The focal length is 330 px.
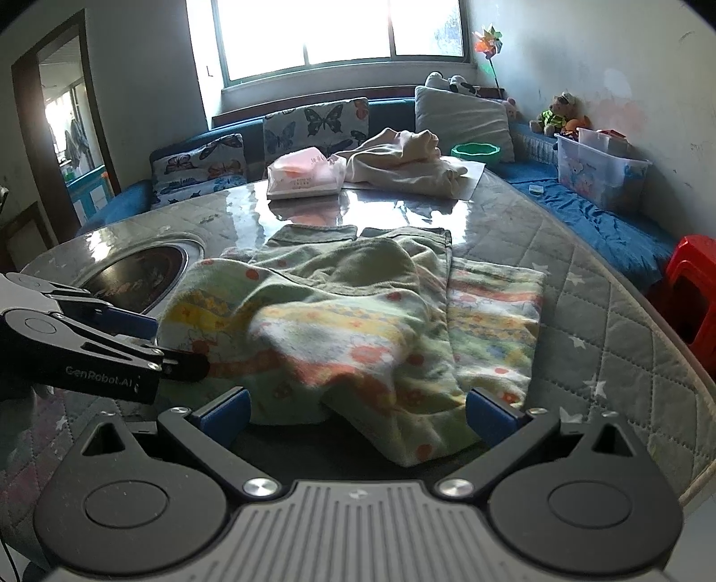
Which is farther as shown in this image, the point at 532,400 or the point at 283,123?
the point at 283,123

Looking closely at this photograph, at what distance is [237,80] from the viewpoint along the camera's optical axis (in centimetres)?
213.7

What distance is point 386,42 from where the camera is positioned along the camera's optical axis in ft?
6.913

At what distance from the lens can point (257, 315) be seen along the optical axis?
19.4 centimetres

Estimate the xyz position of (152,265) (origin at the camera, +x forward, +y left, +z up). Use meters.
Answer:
(0.412, 0.298, 0.066)

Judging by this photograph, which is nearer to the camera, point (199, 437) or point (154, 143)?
point (199, 437)

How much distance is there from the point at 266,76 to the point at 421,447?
2.928 metres

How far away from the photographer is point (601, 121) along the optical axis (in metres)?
1.160

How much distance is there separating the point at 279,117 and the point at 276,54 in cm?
111.9

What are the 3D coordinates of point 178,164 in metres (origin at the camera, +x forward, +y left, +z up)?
(1.636, 1.071, 0.874)

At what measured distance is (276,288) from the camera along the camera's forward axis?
0.689ft

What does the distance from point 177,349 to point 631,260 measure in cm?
119.7

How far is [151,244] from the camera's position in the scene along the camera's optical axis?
470 millimetres

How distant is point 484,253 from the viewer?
32.9 centimetres

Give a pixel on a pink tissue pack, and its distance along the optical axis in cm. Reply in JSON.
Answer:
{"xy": [304, 175], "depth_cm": 49.4}

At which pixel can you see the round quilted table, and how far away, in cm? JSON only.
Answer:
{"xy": [582, 323], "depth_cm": 23.3}

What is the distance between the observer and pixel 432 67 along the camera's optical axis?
7.082 ft

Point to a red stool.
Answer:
[694,287]

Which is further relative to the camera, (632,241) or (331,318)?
(632,241)

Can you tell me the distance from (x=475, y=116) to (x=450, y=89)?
0.266m
